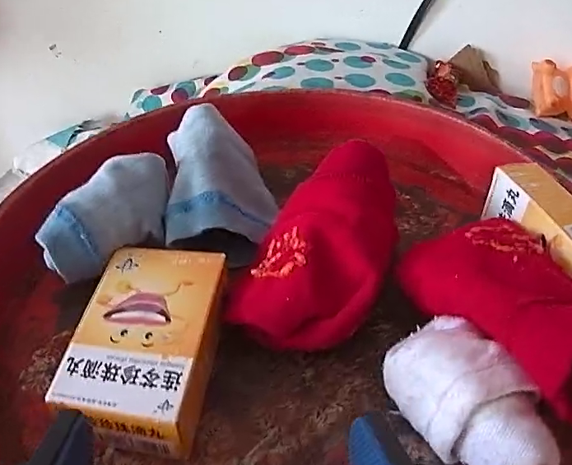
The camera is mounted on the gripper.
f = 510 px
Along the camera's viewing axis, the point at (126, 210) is 22 cm out.
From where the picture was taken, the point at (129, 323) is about 19 cm away.
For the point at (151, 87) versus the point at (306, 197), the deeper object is the point at (151, 87).
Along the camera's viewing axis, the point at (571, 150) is 36 cm out.
